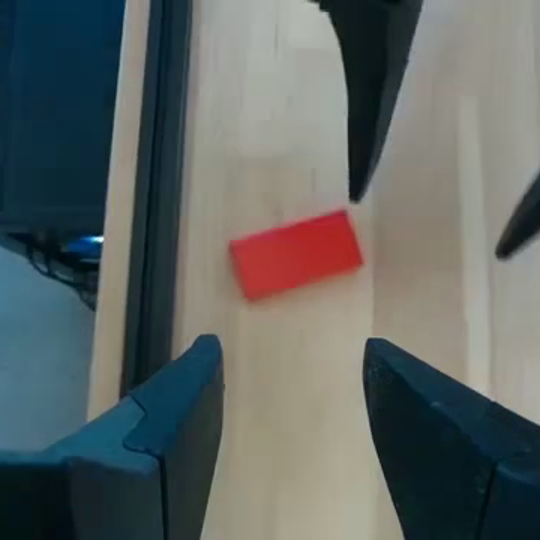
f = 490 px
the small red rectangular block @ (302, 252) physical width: 3 centimetres
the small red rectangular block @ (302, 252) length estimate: 6 centimetres
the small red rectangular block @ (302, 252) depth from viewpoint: 23 centimetres
